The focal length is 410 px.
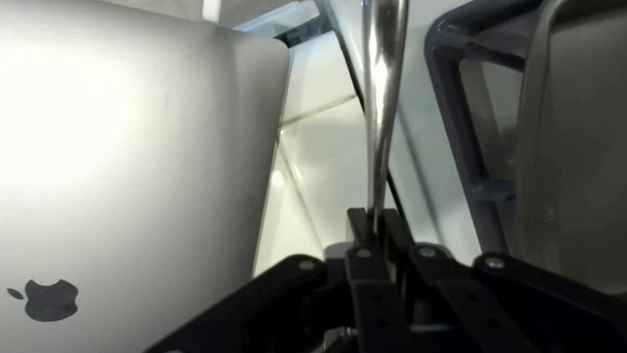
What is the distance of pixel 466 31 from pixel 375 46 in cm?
13.6

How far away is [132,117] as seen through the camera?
23.1 cm

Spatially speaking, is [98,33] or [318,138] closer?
[98,33]

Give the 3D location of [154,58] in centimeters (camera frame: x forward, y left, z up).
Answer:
(22.5, 8.8, 6.5)

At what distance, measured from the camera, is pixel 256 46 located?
0.236 meters

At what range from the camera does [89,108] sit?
22.5 cm

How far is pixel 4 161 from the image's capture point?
0.734 ft

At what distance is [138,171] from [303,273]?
16.4 centimetres

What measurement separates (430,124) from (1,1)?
0.816 feet

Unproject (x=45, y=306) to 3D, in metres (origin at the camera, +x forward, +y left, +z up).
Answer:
(0.252, 0.169, -0.082)

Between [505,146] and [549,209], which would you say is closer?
[549,209]

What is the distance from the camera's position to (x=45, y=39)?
0.694ft

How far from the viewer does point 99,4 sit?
21.9cm

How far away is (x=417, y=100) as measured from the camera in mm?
266

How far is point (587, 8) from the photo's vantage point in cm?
23.1

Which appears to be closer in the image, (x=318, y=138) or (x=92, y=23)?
(x=92, y=23)

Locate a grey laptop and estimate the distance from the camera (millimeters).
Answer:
(109,151), 234 millimeters

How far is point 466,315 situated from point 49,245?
24.5 centimetres
